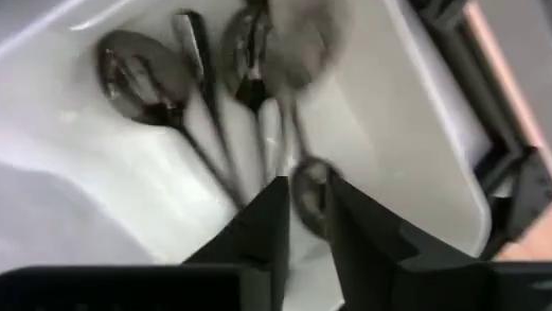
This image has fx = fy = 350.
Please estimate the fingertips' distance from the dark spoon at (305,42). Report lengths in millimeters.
Approximately 122 mm
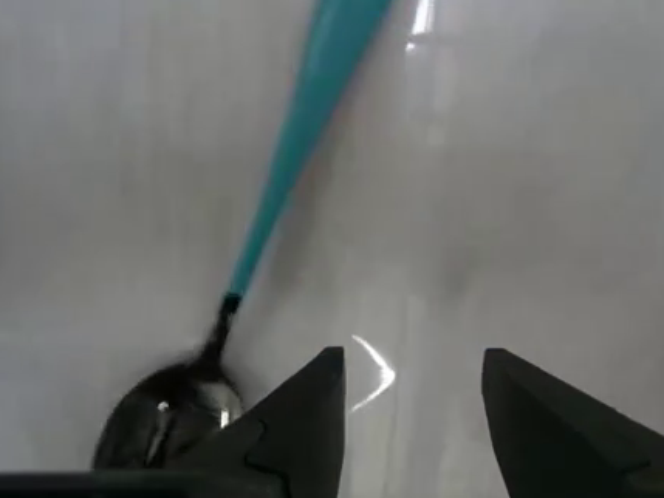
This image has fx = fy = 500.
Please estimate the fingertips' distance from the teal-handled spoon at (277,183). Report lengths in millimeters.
Approximately 53 mm
